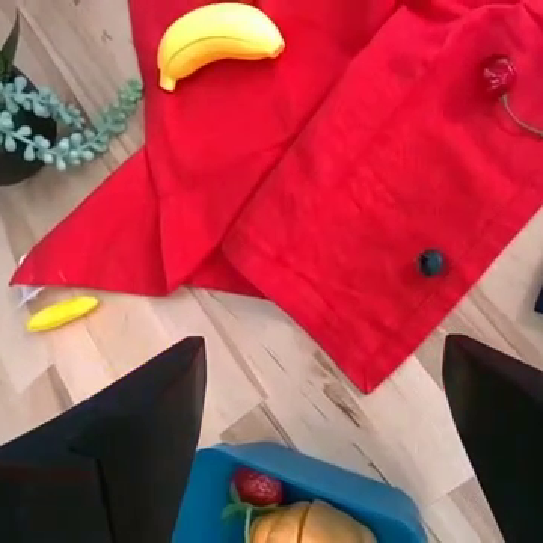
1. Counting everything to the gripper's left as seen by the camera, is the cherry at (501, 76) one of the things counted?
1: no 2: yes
1
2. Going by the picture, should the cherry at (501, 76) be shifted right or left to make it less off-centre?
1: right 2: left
2
